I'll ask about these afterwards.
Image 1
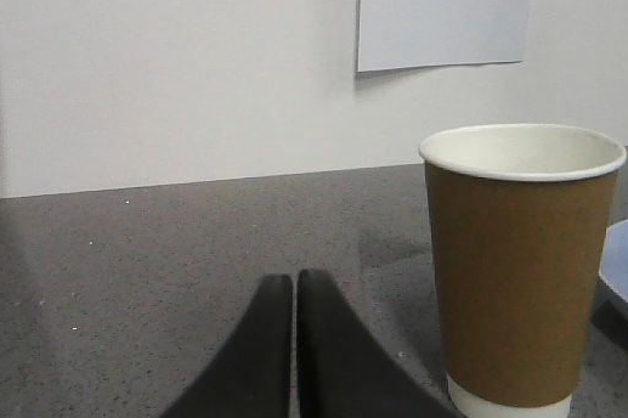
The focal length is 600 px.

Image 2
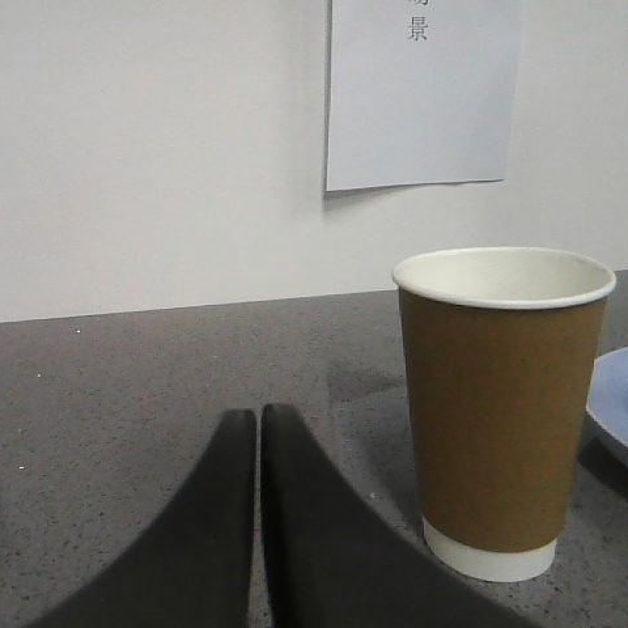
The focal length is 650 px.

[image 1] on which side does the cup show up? Right.
